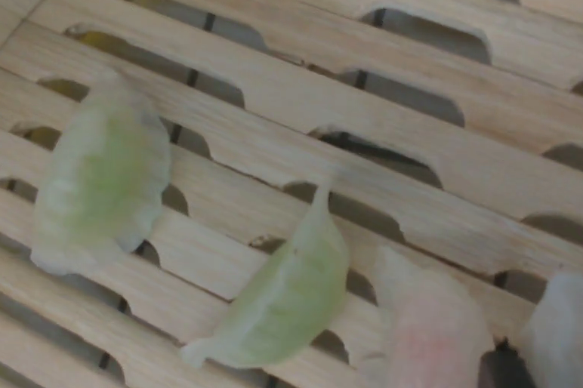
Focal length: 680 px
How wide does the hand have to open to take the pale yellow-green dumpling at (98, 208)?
1.0 in.
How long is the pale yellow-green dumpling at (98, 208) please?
1.8 in.
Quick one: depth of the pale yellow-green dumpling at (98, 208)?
6.1 in.
